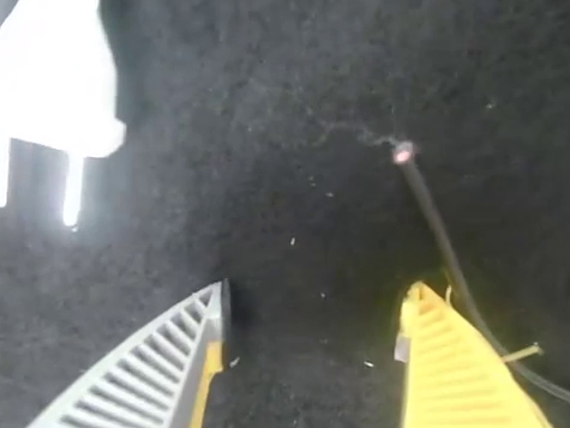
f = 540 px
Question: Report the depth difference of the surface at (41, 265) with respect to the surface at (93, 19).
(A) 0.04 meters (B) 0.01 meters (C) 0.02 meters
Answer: (C)

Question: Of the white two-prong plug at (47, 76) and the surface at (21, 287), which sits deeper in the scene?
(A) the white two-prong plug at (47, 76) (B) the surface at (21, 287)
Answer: (B)

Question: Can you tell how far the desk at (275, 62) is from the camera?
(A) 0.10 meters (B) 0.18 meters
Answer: (A)

